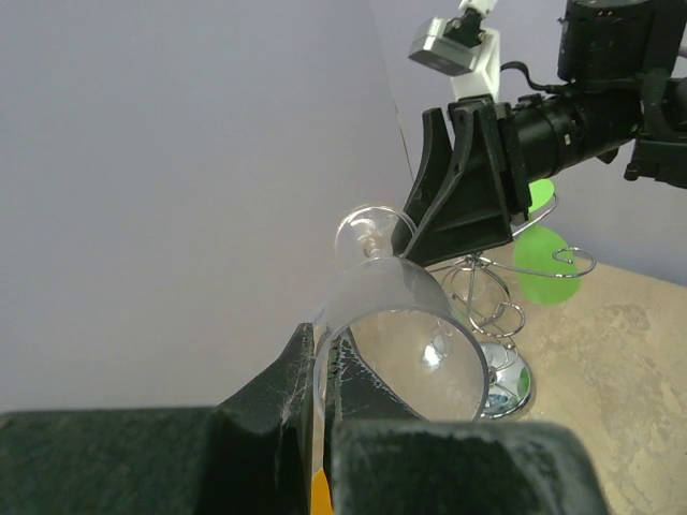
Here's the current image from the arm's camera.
**Question:** Need depth of the surface at (318, 35) from the camera. Give it in millimeters.
**Answer:** 732 millimetres

**Question:** I'd like the distance from the camera to the surface at (30, 79). Give it in millimeters.
**Answer:** 471 millimetres

**Question:** At what distance from the camera does the surface at (438, 144) appear? Give it in millimeters.
**Answer:** 330 millimetres

